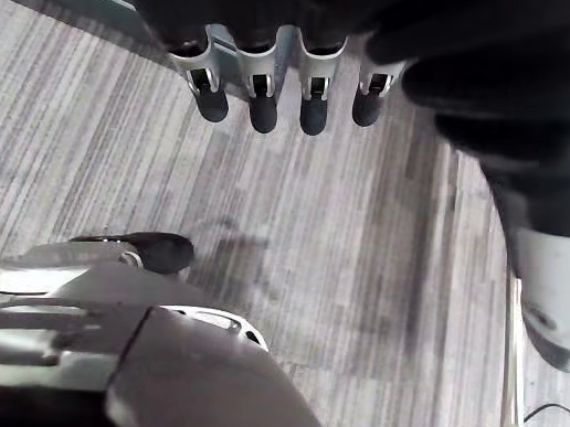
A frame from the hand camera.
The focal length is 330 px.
[request] Depth of the point at x=42, y=286 from the viewer? Round it.
[reply] 0.23 m
[request] What's the z-distance of the point at x=287, y=271 from the camera? Round it.
[reply] 0.62 m
[request] In this photo, does the point at x=523, y=273 lie less than 0.2 m from the point the shot was taken from?
[reply] yes
[request] Looking at this photo, what's the depth of the point at x=513, y=24? Round it.
[reply] 0.05 m
[request] How far back from the lens is the point at x=379, y=192? Round it.
[reply] 0.70 m
[request] What's the length of the vector from the point at x=513, y=24 to the point at x=287, y=271? Round it.
[reply] 0.58 m
[request] Compute the norm of the vector from the point at x=523, y=273 to the point at x=191, y=34. Round it.
[reply] 0.12 m
